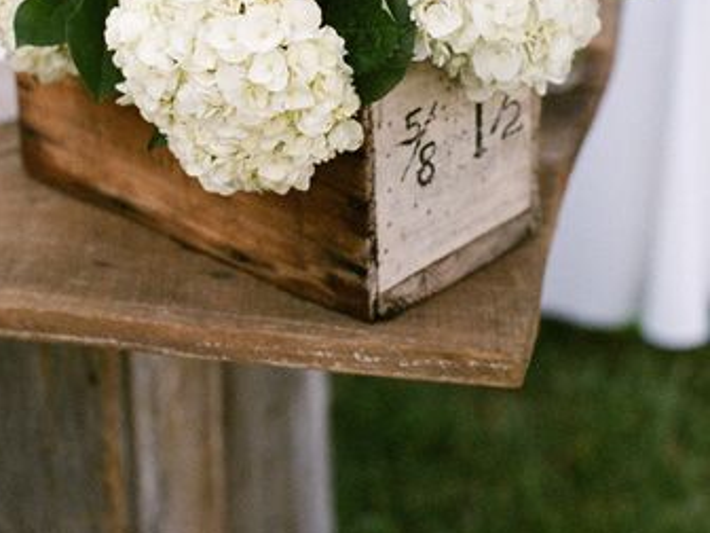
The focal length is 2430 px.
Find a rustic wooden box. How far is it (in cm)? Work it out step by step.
Position in the image: (349, 206)
Endpoints: (28, 168), (535, 206)
Size in pixels = sqrt((535 - 28)^2 + (206 - 168)^2) = 508 px
Actual size: about 33.8 cm
Distance = focal length * actual size / size in pixels = 2430 * 33.8 / 508 = 161.7 cm
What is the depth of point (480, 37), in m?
1.510
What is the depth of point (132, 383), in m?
1.835
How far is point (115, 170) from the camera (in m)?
1.728
